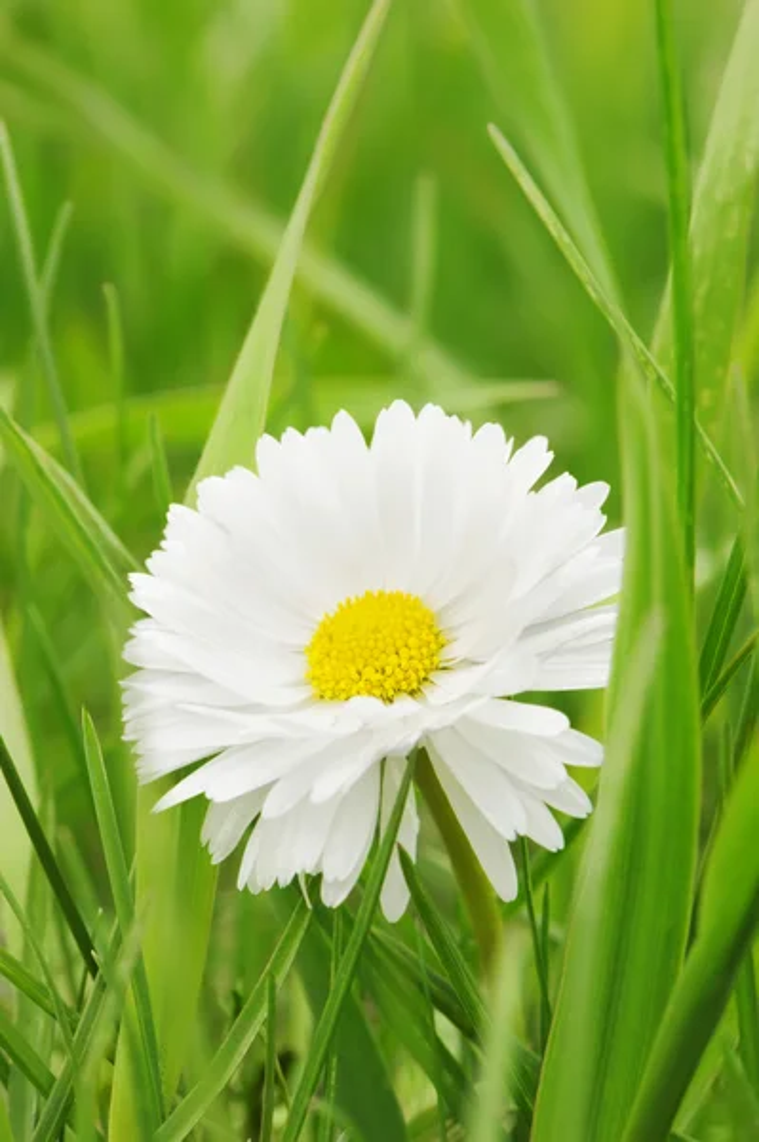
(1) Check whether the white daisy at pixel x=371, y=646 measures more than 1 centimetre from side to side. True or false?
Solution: true
